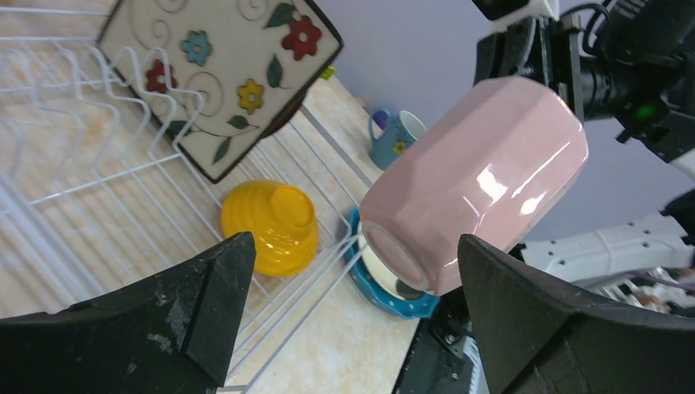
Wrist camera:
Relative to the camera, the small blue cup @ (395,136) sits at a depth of 65.4 cm.
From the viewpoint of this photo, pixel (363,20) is 78.5 cm away.
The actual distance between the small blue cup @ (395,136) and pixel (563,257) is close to 33.4 cm.
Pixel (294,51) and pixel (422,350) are 42.7 cm apart.
